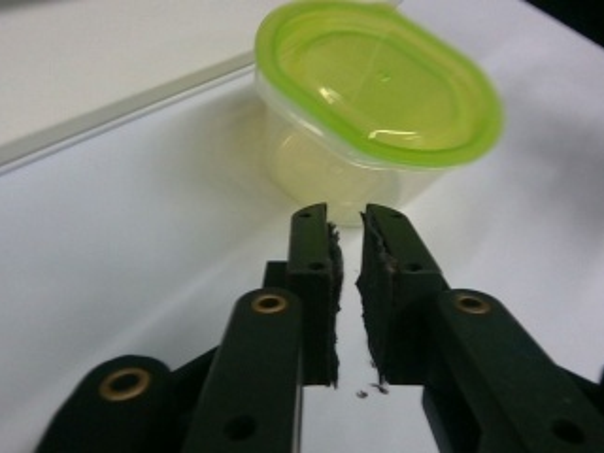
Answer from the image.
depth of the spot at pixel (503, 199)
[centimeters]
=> approximately 23.8 cm
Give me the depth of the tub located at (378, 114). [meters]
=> approximately 0.159 m
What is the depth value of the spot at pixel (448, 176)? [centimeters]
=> approximately 23.7 cm
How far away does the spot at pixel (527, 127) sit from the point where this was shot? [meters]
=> approximately 0.293 m
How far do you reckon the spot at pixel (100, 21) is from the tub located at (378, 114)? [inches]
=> approximately 6.2 in
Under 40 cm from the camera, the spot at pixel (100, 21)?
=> yes
